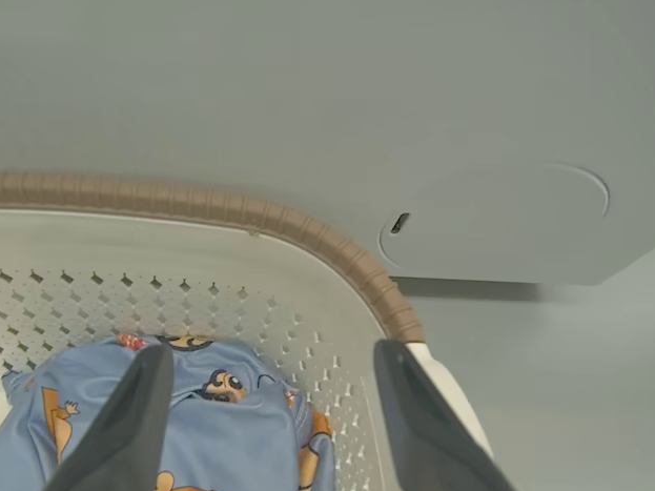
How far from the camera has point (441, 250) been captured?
296 mm

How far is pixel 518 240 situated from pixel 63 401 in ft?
0.79

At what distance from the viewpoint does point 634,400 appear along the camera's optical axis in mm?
354

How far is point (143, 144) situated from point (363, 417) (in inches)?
5.36

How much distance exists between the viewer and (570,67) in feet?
0.61

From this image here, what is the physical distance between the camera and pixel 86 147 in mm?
201

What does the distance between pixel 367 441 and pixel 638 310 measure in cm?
29.3

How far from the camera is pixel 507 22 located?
0.17 metres

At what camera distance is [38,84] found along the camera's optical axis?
17.2cm

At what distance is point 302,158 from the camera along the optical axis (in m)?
0.22

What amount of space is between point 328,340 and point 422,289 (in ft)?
0.55

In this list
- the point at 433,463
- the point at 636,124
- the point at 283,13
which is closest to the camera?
the point at 433,463

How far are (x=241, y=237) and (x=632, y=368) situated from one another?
31.1 centimetres

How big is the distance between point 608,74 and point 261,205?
0.413 feet

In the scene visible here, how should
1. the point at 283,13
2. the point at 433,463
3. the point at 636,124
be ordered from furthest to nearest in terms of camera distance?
the point at 636,124
the point at 283,13
the point at 433,463

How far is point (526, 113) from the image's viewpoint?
0.20m

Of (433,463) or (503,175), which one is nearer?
(433,463)

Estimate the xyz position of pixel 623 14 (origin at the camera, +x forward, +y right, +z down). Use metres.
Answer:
(0.171, 0.088, -0.069)

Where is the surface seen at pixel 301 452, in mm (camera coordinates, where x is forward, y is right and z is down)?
(224, -12, 93)

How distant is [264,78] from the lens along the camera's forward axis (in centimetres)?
18.0

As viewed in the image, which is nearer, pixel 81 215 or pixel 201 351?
pixel 81 215

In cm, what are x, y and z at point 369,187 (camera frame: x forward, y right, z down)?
(23.9, 1.8, -2.5)

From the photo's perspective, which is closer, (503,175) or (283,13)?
(283,13)
